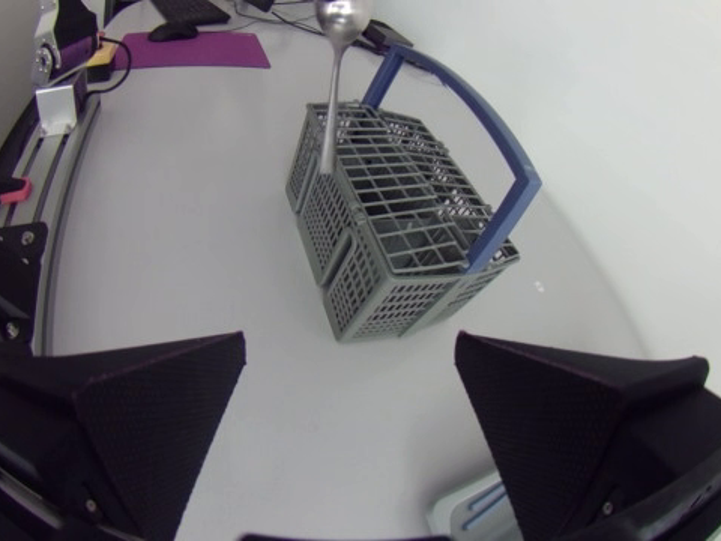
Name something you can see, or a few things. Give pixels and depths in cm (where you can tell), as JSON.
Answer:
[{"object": "basket", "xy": [398, 256], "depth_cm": 23.7}, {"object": "spoon", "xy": [334, 90]}]

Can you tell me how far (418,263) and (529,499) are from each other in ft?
0.618

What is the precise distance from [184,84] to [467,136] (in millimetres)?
615

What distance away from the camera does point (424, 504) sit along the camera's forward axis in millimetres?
245

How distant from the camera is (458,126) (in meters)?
0.743

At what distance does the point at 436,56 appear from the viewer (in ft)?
3.073

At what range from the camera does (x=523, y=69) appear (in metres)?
0.688

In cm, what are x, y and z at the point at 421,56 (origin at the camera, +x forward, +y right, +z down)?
(26.2, 5.6, -19.3)

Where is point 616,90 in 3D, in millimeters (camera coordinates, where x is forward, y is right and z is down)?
(496, 549, -371)

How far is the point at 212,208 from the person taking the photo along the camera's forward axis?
1.144 ft

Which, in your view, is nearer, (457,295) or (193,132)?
(457,295)

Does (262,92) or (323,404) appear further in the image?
(262,92)

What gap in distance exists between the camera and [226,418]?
9.29 inches

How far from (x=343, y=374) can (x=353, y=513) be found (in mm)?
125

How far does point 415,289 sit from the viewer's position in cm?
24.9

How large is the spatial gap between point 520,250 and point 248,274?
1.399 feet

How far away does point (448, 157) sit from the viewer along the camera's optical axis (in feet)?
1.170
